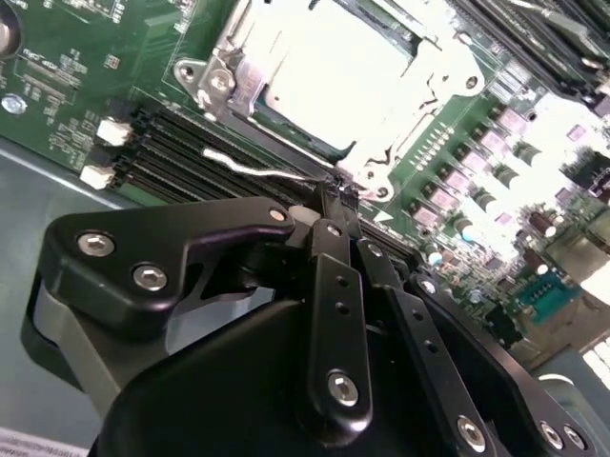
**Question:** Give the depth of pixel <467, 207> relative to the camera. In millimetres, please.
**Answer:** 175 mm

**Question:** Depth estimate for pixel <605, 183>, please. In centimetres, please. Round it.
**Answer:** 16 cm

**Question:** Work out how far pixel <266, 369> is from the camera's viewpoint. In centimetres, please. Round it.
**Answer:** 7 cm

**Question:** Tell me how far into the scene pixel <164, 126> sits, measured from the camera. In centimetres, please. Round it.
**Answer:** 15 cm

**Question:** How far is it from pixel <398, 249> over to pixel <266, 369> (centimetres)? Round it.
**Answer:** 13 cm

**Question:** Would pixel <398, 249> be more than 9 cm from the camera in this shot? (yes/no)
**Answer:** yes

